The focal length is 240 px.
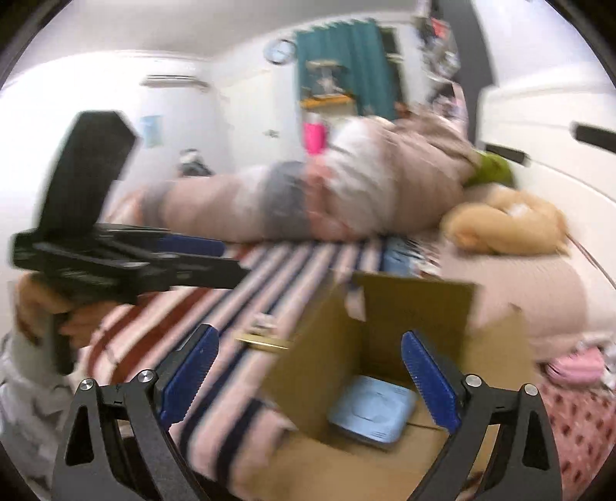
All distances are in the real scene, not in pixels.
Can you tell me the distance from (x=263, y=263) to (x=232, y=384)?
0.39m

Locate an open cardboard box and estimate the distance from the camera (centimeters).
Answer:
(385, 331), 25.5 centimeters

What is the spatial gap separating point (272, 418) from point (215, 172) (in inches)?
132.29

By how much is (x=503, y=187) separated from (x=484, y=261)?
1.531ft

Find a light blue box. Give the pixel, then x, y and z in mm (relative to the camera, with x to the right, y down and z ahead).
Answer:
[372,412], at (74, 172, 226)

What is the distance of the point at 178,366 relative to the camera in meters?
0.07

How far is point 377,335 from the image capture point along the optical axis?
0.26 meters

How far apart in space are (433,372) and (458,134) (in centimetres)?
72.0

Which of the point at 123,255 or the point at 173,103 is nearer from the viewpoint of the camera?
the point at 123,255

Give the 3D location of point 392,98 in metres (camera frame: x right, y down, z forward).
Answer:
(0.985, -1.906, 2.130)

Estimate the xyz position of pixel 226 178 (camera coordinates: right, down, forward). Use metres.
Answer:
(-0.280, -0.294, 0.751)

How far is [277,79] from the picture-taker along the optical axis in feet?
8.05

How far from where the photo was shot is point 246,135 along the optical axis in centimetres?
301.3

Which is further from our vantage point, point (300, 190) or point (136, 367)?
point (300, 190)

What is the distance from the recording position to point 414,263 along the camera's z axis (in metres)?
0.55

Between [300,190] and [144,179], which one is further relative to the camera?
[144,179]

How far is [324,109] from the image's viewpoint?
7.913ft

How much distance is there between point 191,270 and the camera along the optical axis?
4.88 inches

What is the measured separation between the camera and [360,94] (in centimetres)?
222.9
